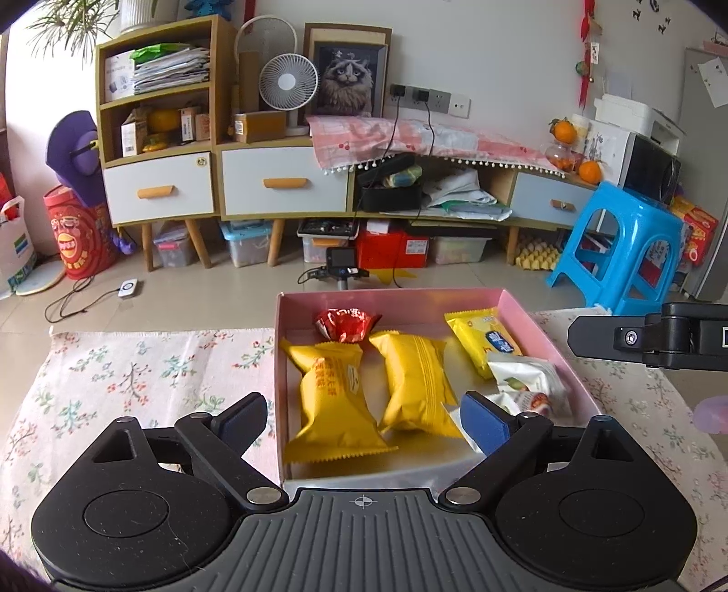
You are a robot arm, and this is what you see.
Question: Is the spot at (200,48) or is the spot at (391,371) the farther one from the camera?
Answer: The spot at (200,48).

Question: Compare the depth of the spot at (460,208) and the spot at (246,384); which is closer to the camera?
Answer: The spot at (246,384).

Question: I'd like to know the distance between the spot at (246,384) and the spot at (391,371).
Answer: ~129 mm.

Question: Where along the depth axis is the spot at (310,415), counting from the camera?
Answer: ~210 mm.

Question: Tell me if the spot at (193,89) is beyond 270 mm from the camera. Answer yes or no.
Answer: Yes.

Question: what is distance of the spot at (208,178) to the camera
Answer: ~825 mm.

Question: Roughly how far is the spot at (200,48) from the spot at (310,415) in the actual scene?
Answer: ~963 mm.

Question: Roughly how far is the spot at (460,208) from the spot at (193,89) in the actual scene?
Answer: ~871 mm.

